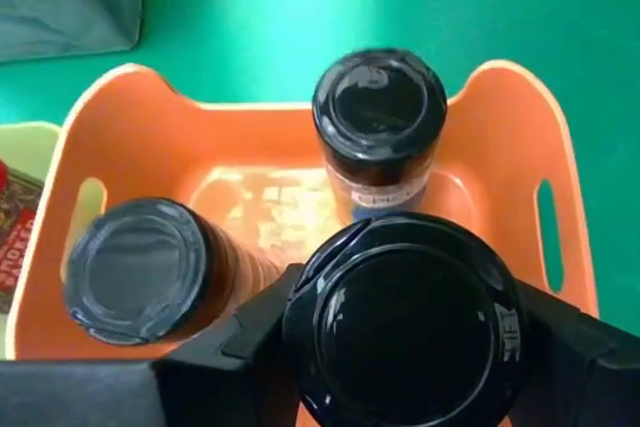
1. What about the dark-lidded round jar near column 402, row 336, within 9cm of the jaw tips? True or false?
True
